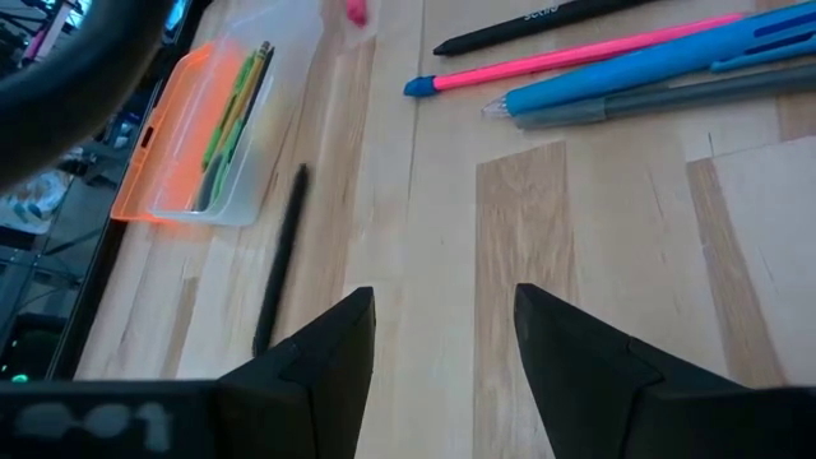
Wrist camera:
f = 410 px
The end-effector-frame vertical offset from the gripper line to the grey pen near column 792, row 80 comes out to 57 mm up.
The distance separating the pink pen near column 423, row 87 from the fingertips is 180 mm.
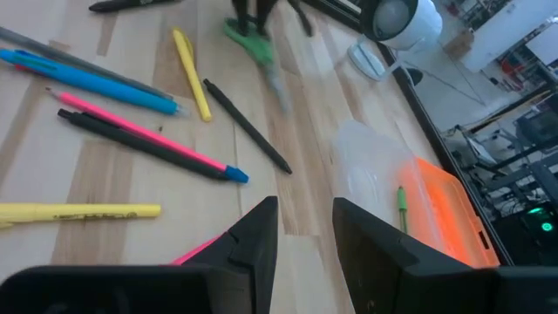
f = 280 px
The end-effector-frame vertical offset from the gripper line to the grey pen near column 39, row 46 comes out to 61 mm up.
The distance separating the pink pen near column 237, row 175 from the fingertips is 171 mm.
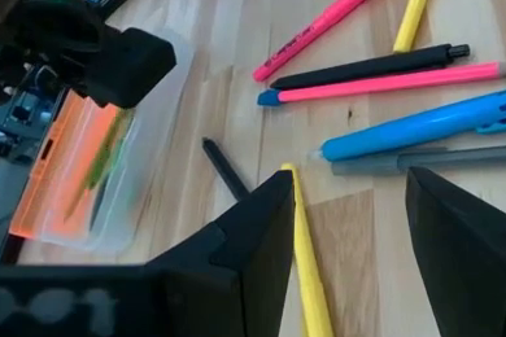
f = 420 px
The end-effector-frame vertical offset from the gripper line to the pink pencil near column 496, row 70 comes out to 9 mm up.
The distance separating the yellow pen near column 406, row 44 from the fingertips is 143 mm.
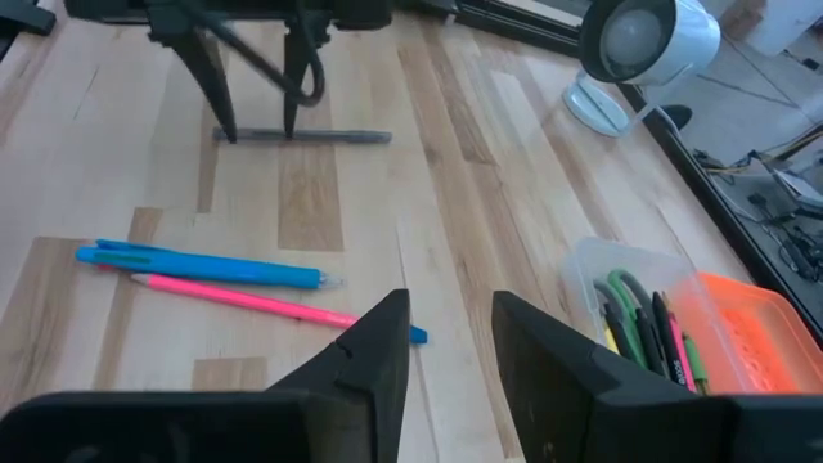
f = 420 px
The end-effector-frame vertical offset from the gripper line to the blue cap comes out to 103 mm down.
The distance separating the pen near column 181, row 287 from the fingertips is 194 mm.
